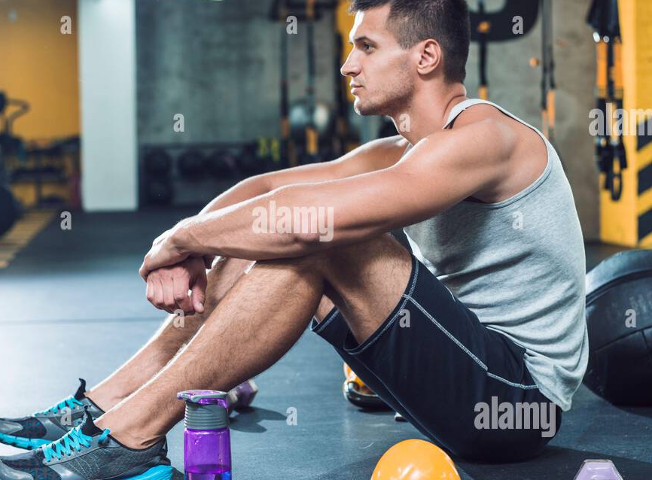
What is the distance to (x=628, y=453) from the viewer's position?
222 centimetres

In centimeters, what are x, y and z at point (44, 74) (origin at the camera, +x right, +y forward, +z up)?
(-403, 1437, 237)

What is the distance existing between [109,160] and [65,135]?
1685mm

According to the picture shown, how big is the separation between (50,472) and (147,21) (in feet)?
41.7

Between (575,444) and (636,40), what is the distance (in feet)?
18.0

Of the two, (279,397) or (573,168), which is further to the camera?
(573,168)

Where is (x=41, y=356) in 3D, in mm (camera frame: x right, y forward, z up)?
(-976, 3440, -402)

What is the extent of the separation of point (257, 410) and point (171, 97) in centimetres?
1175

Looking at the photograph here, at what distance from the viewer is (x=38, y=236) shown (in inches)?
357

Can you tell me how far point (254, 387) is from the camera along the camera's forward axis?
266 cm

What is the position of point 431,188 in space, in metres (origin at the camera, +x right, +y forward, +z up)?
(0.17, 1.69, 0.09)

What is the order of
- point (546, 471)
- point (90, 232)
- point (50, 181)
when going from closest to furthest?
point (546, 471)
point (90, 232)
point (50, 181)

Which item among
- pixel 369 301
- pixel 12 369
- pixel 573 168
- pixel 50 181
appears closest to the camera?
pixel 369 301

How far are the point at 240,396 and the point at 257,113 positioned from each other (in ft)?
38.7

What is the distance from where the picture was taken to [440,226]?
1938 mm

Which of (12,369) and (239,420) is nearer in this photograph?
(239,420)

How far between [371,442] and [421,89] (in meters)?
0.85

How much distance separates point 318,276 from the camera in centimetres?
174

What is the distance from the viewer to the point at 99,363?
3.32 meters

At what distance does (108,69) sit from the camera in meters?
13.1

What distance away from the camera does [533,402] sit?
74.9 inches

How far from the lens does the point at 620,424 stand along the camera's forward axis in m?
2.49

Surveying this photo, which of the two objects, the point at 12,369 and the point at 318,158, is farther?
the point at 318,158
